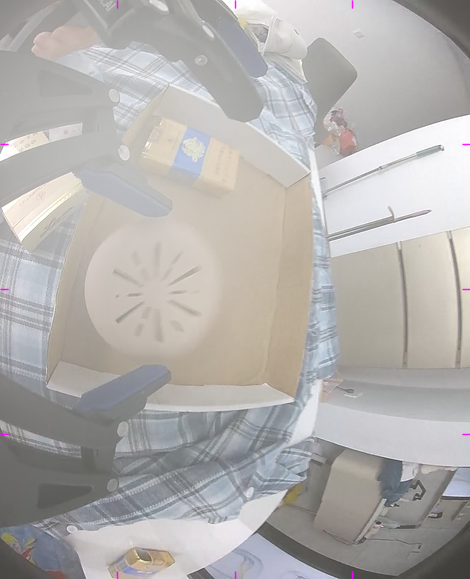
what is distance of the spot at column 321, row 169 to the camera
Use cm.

Roughly 160.8 cm.

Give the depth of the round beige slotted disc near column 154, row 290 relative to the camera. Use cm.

Somewhere near 10.8 cm.

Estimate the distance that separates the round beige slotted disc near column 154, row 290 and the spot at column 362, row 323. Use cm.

My estimate is 98.1 cm.

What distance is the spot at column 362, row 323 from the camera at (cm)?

Looks like 84.7 cm.

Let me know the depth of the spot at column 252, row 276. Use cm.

Around 20.6 cm.

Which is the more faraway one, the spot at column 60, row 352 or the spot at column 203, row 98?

That's the spot at column 203, row 98.

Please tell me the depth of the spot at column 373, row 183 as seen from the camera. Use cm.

120.4 cm.

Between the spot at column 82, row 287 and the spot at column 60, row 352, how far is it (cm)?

4.7 cm

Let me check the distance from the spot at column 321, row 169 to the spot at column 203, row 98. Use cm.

About 188.8 cm.

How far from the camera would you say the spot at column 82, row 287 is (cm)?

Around 12.7 cm.

